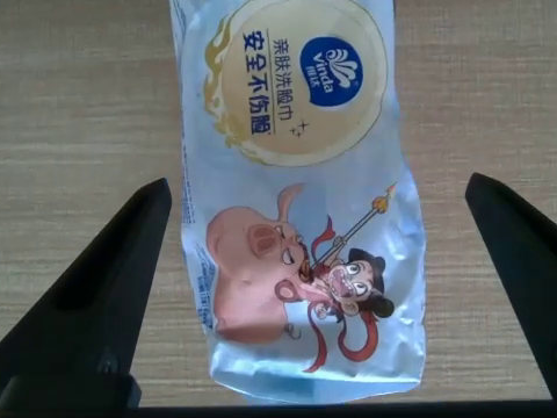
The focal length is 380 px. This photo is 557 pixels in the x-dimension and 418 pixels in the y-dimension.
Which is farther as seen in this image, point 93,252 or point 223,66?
point 223,66

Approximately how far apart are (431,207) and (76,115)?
0.215 m

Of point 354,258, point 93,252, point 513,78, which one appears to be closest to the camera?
point 93,252

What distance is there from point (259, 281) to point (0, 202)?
197 mm

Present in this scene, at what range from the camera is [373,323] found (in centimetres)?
11.8

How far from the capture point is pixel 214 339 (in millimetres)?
125

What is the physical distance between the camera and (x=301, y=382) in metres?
0.120

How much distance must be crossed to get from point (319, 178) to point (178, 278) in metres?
0.138

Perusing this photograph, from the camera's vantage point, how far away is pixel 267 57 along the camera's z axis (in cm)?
12.0

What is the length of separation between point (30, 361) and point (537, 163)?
24.6 centimetres

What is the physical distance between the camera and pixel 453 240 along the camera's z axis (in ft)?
0.706

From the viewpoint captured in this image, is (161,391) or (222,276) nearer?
(222,276)

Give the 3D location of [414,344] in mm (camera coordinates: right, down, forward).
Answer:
(43, 43, 119)

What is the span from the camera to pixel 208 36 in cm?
12.3

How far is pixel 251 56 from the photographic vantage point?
12.1 centimetres

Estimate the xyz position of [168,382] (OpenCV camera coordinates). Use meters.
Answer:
(-0.065, 0.103, 0.226)

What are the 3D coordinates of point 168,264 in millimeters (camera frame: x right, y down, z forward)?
(-64, 32, 225)

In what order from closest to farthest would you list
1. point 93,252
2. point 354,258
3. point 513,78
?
point 93,252, point 354,258, point 513,78

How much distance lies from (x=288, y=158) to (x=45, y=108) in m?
0.184

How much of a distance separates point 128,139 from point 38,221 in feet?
0.240

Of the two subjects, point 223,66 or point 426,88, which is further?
point 426,88

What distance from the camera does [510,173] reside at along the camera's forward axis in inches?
8.38

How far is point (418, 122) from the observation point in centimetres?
21.6
